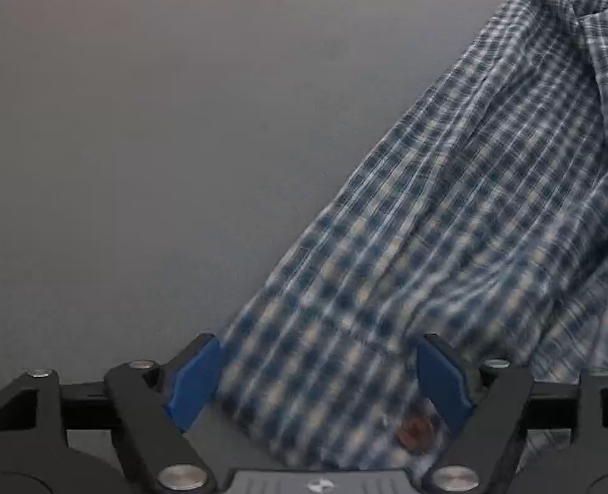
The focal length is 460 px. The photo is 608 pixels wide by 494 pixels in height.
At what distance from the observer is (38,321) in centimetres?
16.3

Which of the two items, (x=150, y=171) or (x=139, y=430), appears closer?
(x=139, y=430)

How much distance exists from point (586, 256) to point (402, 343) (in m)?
0.097

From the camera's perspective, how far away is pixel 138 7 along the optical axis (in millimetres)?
269

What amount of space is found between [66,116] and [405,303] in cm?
19.5

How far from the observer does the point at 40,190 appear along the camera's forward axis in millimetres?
194

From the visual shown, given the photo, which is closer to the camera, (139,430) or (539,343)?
(139,430)

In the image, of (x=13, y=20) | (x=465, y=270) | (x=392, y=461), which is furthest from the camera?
(x=13, y=20)

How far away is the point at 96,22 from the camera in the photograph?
0.856ft

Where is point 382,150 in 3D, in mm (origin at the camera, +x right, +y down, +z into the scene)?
(37, -45, 211)

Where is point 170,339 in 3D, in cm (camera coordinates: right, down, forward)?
(-4.9, 3.4, 16.3)

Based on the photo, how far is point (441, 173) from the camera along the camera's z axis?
20.3cm

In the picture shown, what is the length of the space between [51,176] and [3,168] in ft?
0.112

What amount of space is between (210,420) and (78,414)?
6.8 centimetres

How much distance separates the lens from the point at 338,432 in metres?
0.148

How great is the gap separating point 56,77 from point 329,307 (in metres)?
0.209

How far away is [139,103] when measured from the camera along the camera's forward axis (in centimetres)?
22.2

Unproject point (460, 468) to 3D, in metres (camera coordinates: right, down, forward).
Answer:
(0.024, 0.034, 0.062)

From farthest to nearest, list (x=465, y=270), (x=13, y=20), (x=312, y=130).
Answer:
(x=13, y=20) → (x=312, y=130) → (x=465, y=270)

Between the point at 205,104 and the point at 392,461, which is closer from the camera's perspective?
the point at 392,461

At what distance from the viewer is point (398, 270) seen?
0.180 metres

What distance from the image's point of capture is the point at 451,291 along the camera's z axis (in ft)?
0.571

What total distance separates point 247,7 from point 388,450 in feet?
0.869
